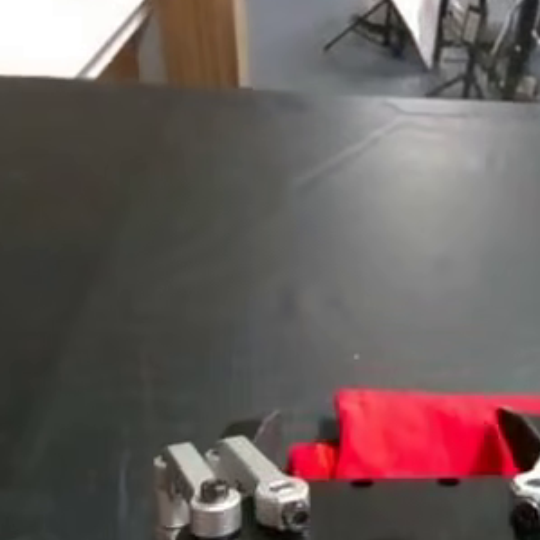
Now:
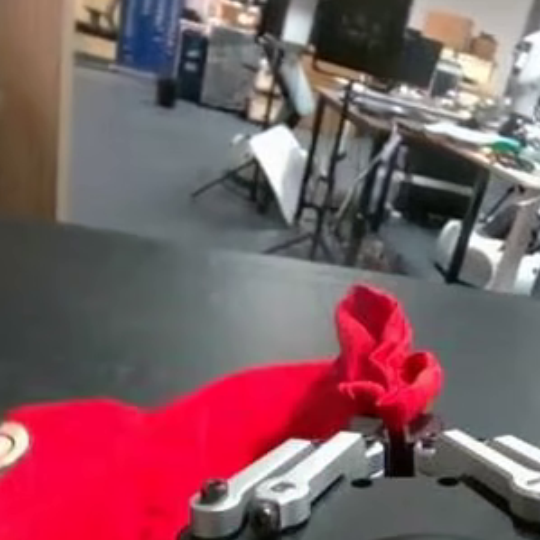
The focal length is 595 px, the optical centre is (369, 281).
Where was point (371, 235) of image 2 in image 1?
[524, 71]
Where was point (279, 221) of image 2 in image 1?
[419, 65]
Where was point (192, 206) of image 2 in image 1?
[327, 60]
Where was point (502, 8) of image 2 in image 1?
out of view
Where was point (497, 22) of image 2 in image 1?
out of view
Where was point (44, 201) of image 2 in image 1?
[226, 71]
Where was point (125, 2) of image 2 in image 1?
out of view
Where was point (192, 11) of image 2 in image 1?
out of view
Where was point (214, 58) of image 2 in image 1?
out of view
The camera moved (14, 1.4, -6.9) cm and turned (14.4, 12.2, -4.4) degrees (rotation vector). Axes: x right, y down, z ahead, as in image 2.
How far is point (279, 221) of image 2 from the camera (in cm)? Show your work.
Match in image 1: (419, 65)
Lens distortion: small
With the camera's turn undone = (419, 65) rotated by (-14.4, -12.2, 4.4) degrees = (302, 223)
Parallax in x = 302 - 279 = 23 px
Pixels from centre = 302 - 369 = -67 px
Depth = (focal length * move right - pixels from centre * move ahead) / parallax = (595 * 14 - (-67) * (-6.9)) / 23 = (8330 - 462.3) / 23 = 7867.7 / 23 = 342.1 cm
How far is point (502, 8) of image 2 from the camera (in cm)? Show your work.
Match in image 1: out of view, so can't triangulate
Estimated depth ≈ 688.6 cm
